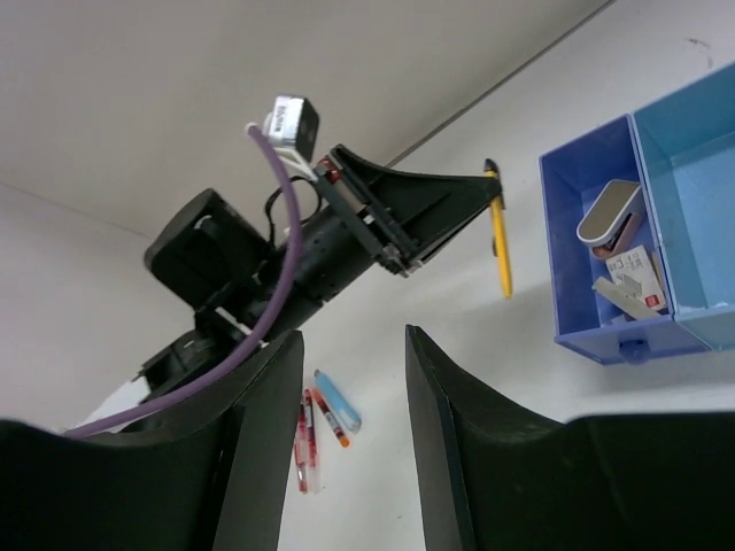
**Question:** Would the stapler at (609, 217) have to move rightward in the picture to reach its centre?
**Answer:** No

**Question:** If a hand at the photo's centre retreats from the stapler at (609, 217), does it go right or left?
**Answer:** Left

